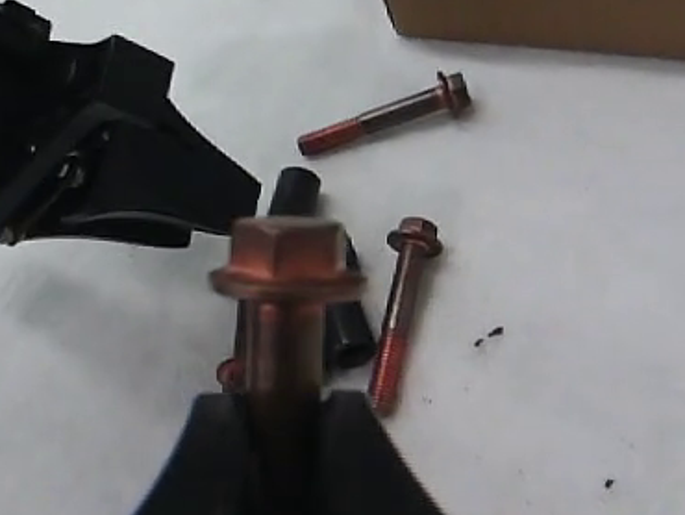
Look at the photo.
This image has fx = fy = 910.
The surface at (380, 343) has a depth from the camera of 32 cm.
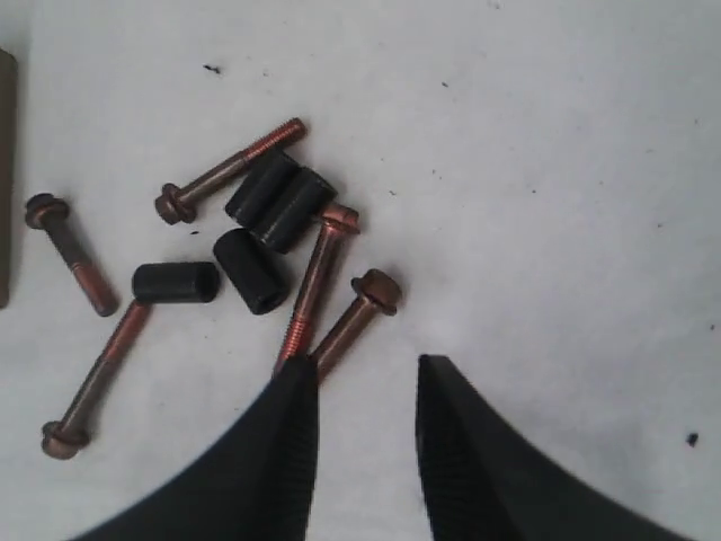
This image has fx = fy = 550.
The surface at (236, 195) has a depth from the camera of 23 cm.
